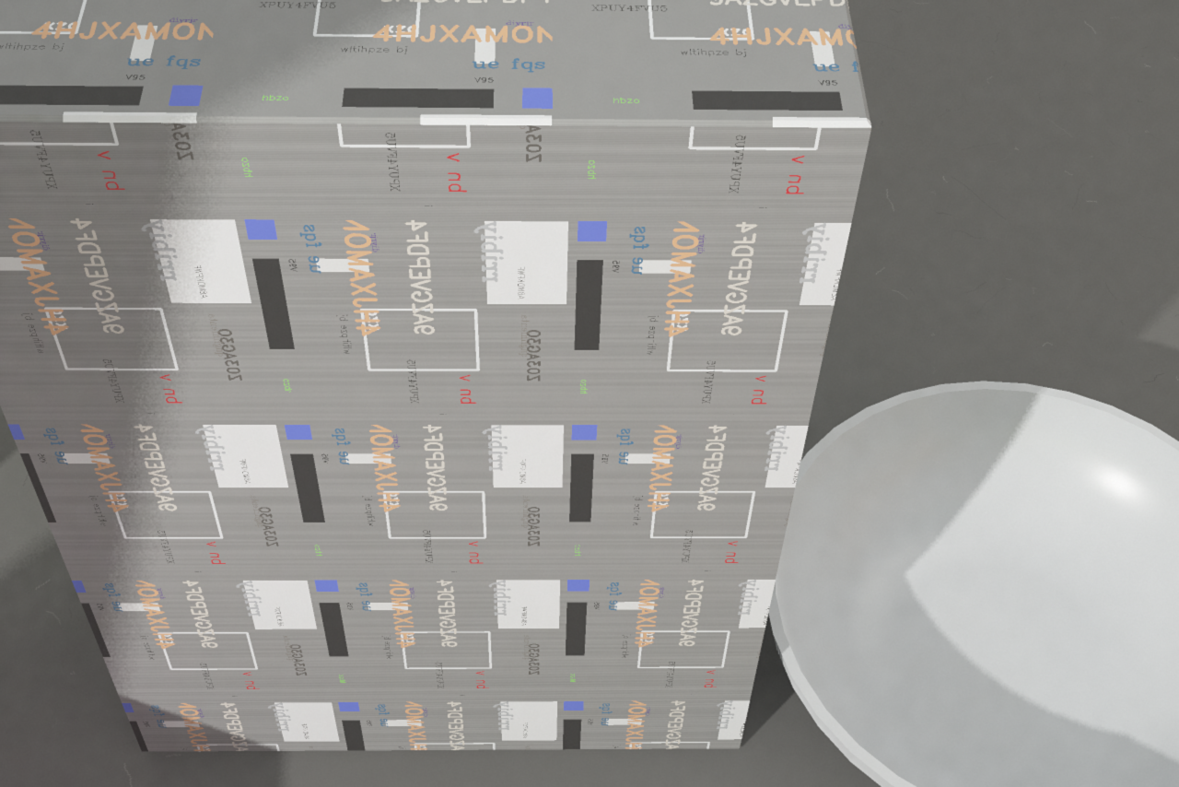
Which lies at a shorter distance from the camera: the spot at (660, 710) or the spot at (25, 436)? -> spot at (25, 436)
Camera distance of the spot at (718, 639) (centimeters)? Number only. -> 40.0
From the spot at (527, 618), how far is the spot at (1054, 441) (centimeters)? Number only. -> 18.6
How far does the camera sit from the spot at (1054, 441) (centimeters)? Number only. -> 48.6
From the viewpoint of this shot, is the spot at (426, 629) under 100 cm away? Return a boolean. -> true
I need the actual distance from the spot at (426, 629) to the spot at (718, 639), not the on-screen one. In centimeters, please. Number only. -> 7.2
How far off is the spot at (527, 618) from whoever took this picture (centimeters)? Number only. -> 39.0
